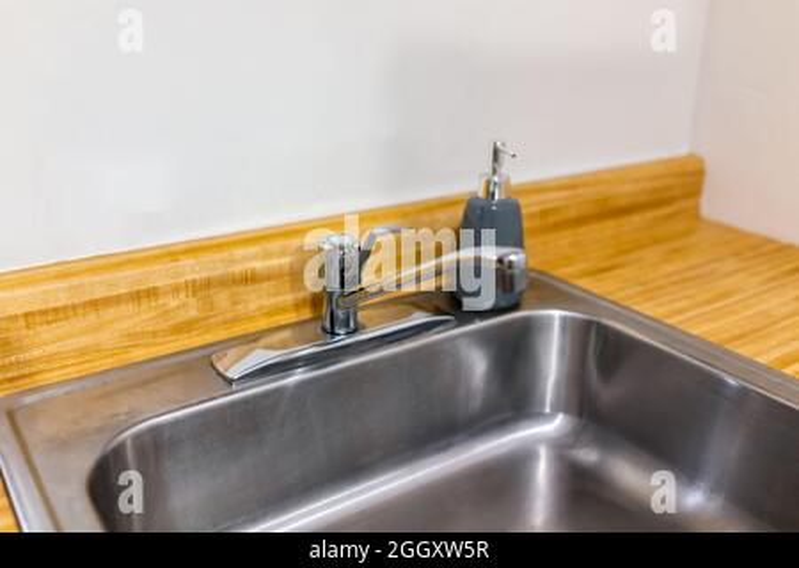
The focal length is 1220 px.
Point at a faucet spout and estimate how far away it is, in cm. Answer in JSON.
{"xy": [439, 268], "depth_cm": 125.4}
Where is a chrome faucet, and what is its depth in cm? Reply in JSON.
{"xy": [379, 316], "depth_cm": 124.1}
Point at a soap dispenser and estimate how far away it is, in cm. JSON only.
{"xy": [492, 219], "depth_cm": 125.6}
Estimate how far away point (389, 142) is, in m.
1.28
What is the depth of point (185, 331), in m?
1.19
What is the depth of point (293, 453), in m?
1.16
